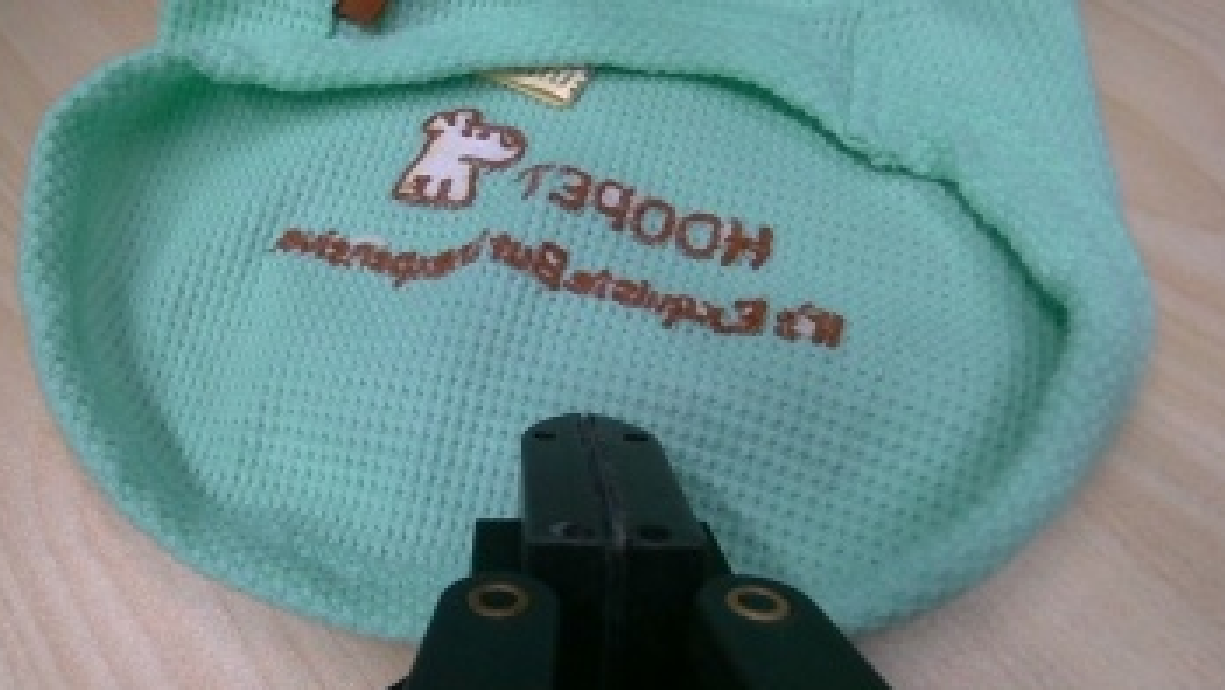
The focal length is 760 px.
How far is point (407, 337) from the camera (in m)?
0.11
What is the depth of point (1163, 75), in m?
0.13
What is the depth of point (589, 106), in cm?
14.2
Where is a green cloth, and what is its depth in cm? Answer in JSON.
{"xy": [782, 253], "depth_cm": 12.7}
